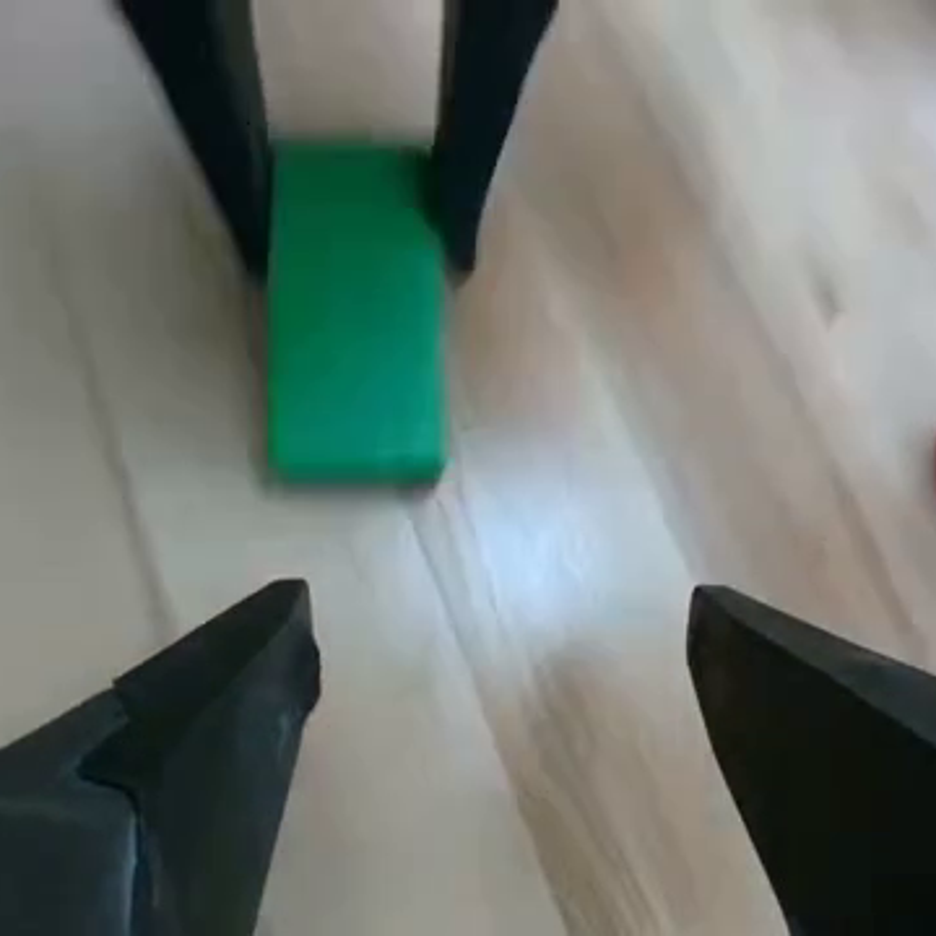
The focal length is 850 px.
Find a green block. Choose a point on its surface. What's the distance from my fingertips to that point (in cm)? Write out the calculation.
Where the fingertips would meet: pixel (511, 614), depth ≈ 10.9 cm
Green block: pixel (352, 243), depth ≈ 14.6 cm
Forward = object depth − fingertip depth = 14.6 − 10.9 = 3.7 cm
Right of the fingertips ≈ -2.4 cm
Down from the fingertips ≈ -5.8 cm
Total distance = √(forward² + right² + down²) = √(3.7² + (-2.4)² + (-5.8)²) = 7.3 cm
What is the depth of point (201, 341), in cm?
15.8
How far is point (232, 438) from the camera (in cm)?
15.3
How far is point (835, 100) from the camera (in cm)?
18.2
